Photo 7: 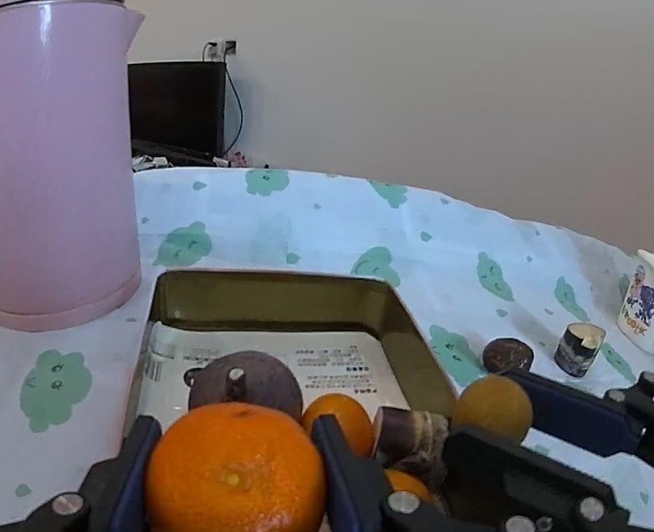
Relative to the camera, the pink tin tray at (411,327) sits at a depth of 229 millimeters.
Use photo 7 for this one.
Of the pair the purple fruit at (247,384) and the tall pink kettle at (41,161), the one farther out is the tall pink kettle.
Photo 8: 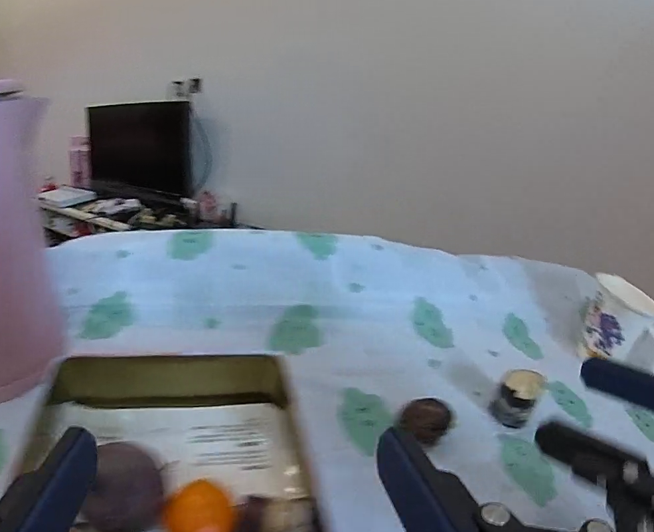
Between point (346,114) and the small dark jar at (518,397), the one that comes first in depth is the small dark jar at (518,397).
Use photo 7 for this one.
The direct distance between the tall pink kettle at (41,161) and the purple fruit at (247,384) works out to 180 millimeters.
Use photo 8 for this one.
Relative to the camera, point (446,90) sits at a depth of 1249 millimeters.
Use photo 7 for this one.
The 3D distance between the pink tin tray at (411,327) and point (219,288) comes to 119 millimeters.
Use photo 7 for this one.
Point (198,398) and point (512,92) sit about 1398 millimeters from each other.
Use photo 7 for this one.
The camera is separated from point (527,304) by 402 millimeters.
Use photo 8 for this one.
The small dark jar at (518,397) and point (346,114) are 1316 millimeters apart.
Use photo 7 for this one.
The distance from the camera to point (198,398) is 153 millimeters.
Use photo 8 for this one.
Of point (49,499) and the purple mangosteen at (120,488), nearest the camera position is point (49,499).
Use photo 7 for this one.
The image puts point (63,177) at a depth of 206 millimeters.
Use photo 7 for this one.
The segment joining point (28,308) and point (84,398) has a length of 88 millimeters.
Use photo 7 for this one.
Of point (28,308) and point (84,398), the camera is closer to point (84,398).
